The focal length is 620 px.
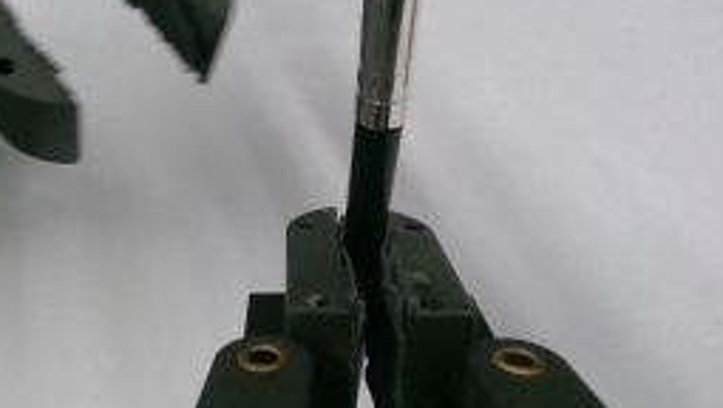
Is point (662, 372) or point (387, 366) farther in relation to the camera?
point (662, 372)

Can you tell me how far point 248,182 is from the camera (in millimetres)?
264

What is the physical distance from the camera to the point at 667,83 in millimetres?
270

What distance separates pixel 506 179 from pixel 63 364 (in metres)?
0.183

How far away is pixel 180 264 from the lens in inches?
9.48

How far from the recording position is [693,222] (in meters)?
0.227

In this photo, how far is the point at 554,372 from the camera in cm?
7.1

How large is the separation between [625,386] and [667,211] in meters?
0.071

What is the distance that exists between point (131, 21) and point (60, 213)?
0.474 feet

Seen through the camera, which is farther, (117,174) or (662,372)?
(117,174)

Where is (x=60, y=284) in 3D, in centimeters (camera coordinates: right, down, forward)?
(-12.4, 3.3, 24.2)

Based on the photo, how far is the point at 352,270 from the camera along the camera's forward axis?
0.292 ft

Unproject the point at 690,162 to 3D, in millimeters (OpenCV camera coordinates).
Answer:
(120, -15, 242)

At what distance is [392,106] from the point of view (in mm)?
81

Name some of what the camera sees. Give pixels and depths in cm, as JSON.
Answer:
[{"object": "polished metal ferrule", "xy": [384, 41], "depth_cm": 7.5}]

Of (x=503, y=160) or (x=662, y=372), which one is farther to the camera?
(x=503, y=160)

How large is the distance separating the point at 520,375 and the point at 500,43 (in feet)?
0.831

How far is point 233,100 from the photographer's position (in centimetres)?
29.9
